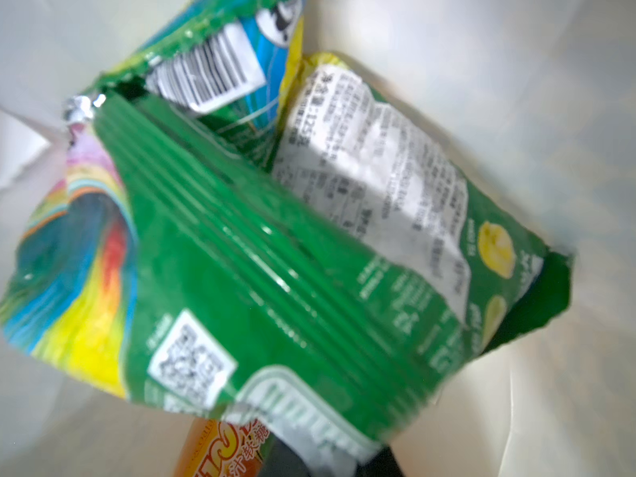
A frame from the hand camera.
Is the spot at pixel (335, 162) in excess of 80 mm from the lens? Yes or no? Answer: no
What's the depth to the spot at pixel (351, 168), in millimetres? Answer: Depth: 64 mm.
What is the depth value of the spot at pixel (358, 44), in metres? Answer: Close to 0.069 m.
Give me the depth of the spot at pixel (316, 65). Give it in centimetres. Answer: I'd say 6.9 cm.
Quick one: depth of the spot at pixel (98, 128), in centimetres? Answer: 6.2 cm.
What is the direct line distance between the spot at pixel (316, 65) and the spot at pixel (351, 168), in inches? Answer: About 1.1 in, straight-line.
